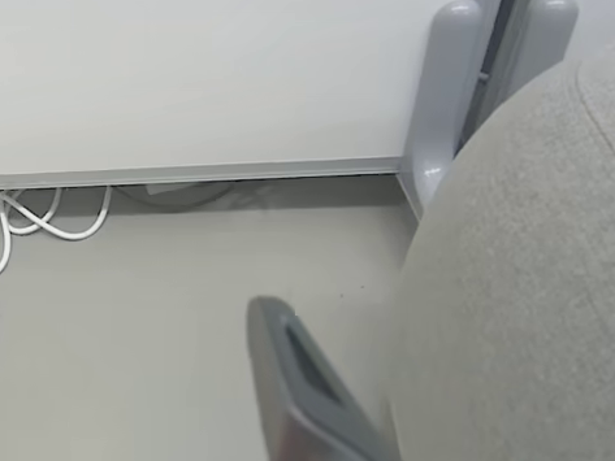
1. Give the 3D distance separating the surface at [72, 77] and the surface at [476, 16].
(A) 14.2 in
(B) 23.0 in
A
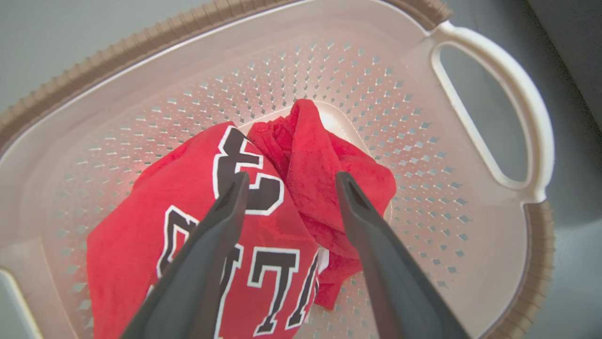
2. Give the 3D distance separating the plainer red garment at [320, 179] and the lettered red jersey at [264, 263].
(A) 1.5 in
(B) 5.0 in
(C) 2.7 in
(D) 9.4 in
C
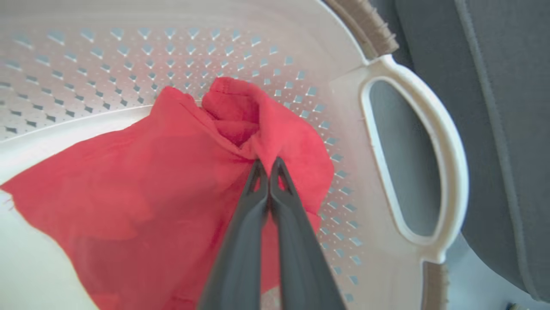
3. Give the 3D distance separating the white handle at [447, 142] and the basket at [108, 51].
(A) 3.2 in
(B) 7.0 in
B
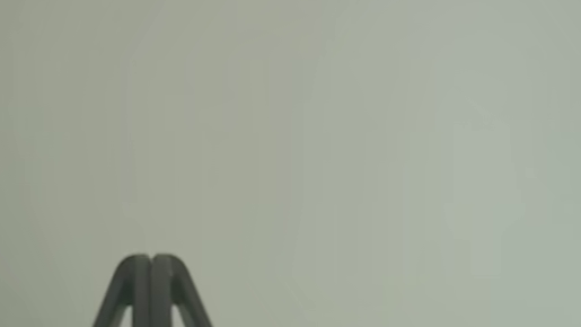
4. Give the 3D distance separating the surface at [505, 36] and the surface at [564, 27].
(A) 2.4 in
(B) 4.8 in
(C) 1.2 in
A
